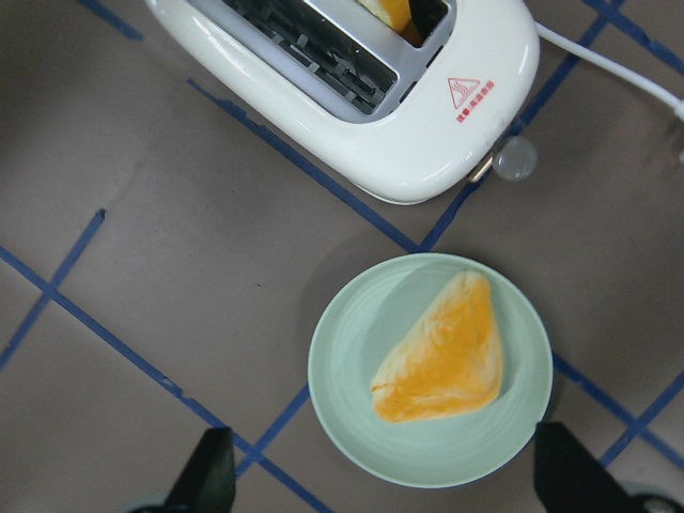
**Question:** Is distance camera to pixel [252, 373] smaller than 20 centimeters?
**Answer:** no

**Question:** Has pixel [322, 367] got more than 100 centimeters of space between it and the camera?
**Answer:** no

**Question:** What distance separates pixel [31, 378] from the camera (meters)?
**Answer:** approximately 0.469 meters

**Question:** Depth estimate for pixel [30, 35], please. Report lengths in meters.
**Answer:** approximately 0.432 meters

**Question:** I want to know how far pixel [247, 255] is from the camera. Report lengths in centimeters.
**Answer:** approximately 43.4 centimeters

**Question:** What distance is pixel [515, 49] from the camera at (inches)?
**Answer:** approximately 9.7 inches

